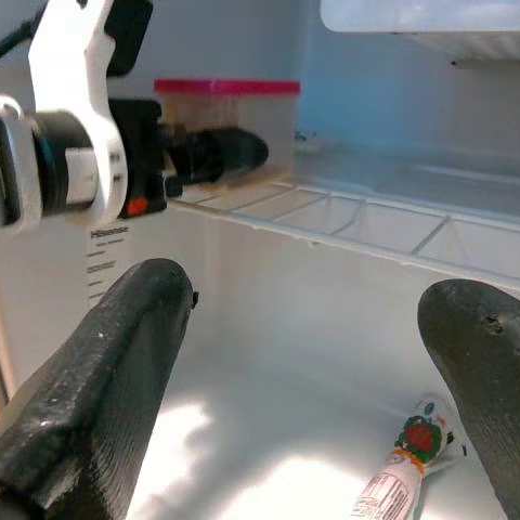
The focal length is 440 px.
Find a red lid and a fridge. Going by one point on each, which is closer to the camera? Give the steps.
Red lid: pixel (206, 87), depth ≈ 24.3 cm
Fridge: pixel (290, 381), depth ≈ 39.7 cm
Comparison: 24.3 < 39.7
Closer: red lid
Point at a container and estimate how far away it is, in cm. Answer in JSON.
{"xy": [262, 107], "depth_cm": 27.4}
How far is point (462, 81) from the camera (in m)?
0.382
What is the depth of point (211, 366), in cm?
41.4
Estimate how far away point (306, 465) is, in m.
0.318
